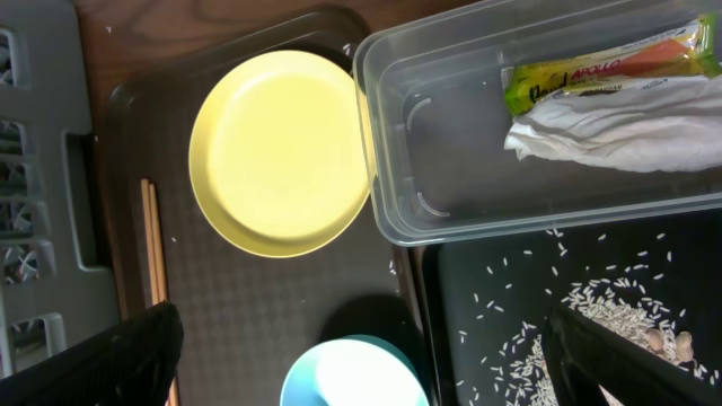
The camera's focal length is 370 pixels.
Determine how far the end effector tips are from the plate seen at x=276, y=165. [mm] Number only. 274
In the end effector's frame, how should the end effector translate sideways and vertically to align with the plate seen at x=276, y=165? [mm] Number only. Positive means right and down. [-79, 42]
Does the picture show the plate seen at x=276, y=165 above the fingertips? yes
